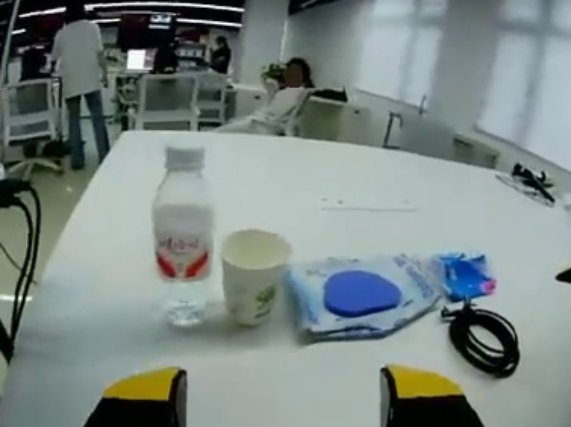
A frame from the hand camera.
Q: To list the blue patterned packet at (465, 276) ahead of the blue disc when naming things across the image from one edge to the other, which edge, left or right, do you begin at?
A: Right.
Q: If the blue patterned packet at (465, 276) and the paper cup traded places, would the blue patterned packet at (465, 276) then be on the right or left of the paper cup in the photo?
A: Left.
Q: Suppose the frame were flipped horizontally; would the paper cup then be rightward of the blue disc?
A: Yes.
